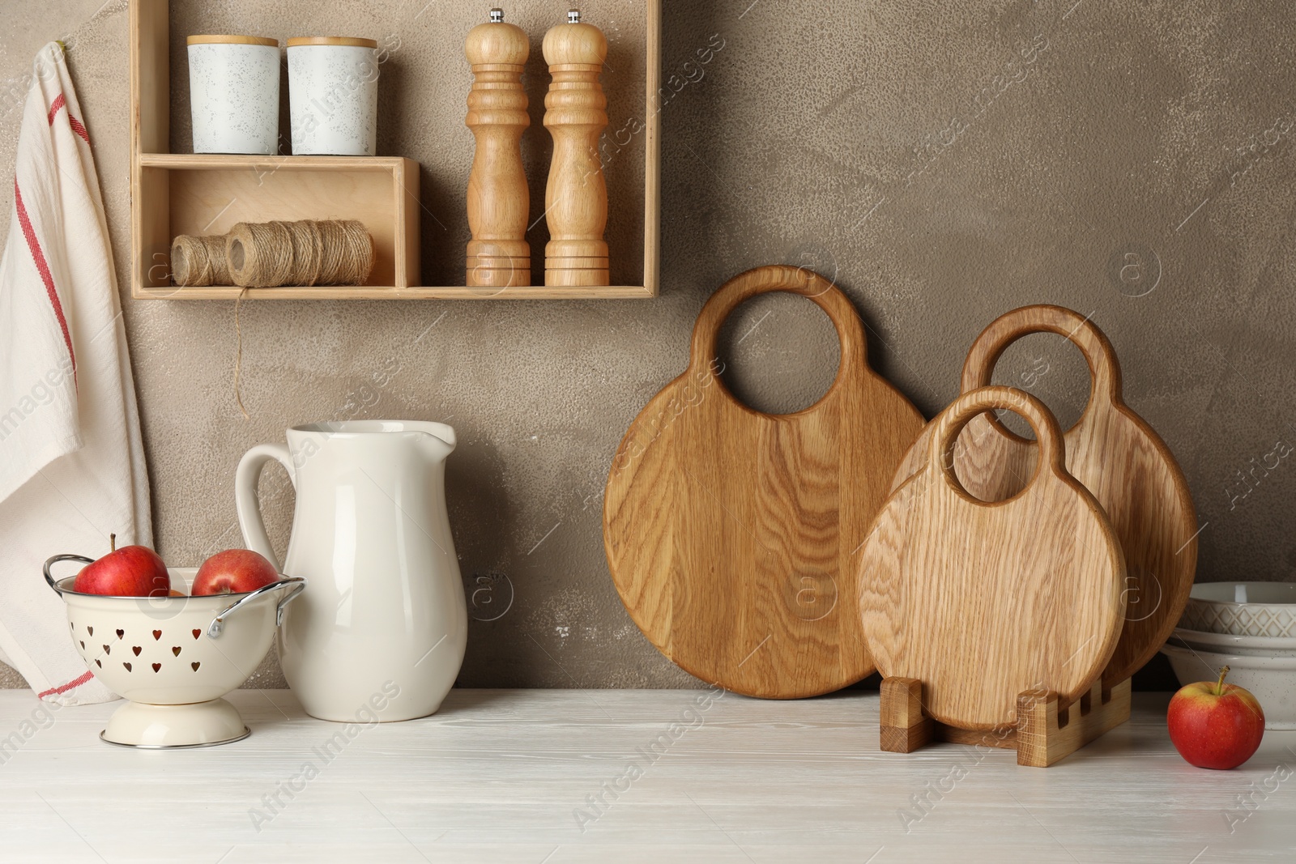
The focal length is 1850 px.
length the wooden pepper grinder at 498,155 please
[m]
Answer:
0.22 metres.
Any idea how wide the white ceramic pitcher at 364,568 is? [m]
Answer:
0.16 metres.
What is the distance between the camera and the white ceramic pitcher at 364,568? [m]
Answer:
1.45 metres.
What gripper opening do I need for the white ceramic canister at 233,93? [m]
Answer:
0.07 metres.
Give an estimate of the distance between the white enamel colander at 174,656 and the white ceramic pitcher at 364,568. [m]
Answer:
0.16 metres.
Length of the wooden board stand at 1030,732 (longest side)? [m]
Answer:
0.19 metres.
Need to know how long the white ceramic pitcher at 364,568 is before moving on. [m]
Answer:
0.24 metres.
